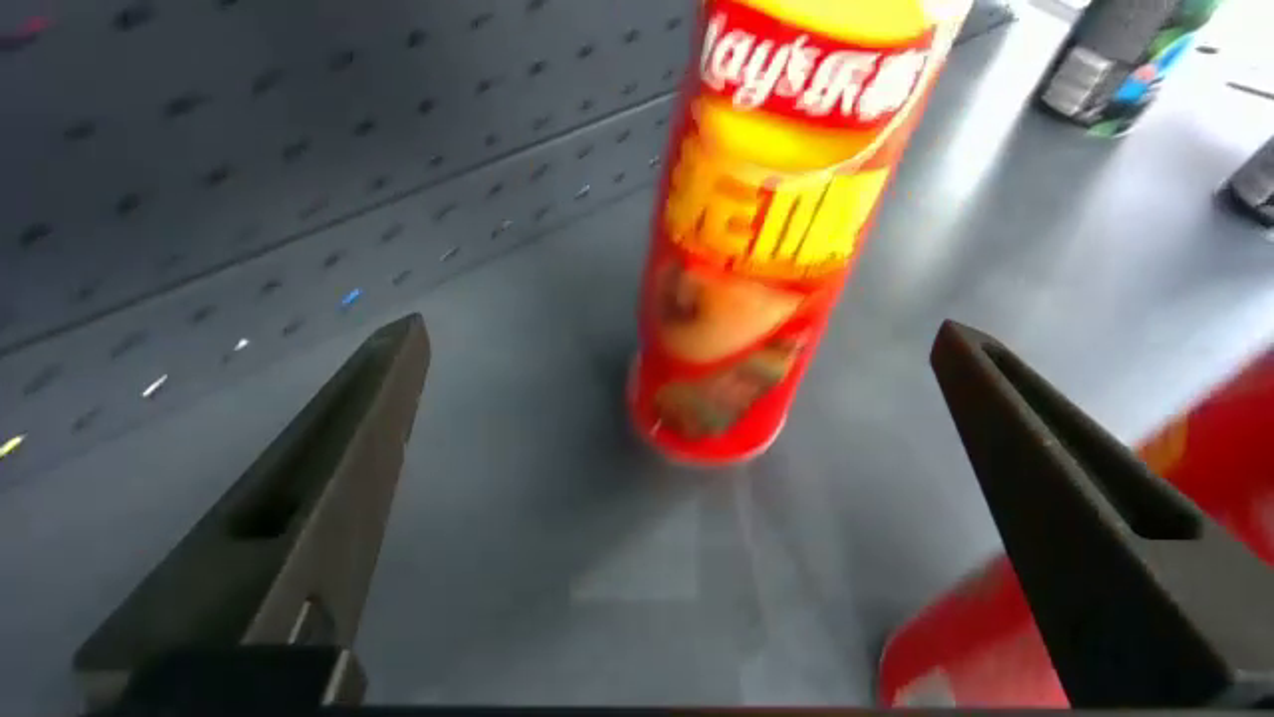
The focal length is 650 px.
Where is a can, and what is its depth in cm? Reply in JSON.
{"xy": [803, 98], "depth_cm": 14.0}
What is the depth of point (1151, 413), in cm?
28.0
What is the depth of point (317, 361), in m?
0.276
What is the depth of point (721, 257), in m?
0.176
